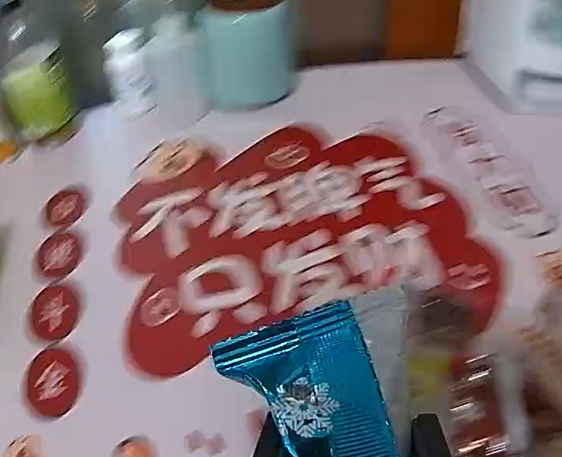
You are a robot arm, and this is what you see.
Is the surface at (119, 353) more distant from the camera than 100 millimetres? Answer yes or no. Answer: yes
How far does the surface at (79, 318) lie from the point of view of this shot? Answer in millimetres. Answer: 374 millimetres
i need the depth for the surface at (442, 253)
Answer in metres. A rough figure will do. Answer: 0.40 metres
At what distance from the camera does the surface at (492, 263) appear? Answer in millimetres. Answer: 393 millimetres
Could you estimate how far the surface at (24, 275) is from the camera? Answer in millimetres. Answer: 412 millimetres
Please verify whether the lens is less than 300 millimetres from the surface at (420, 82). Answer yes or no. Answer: no
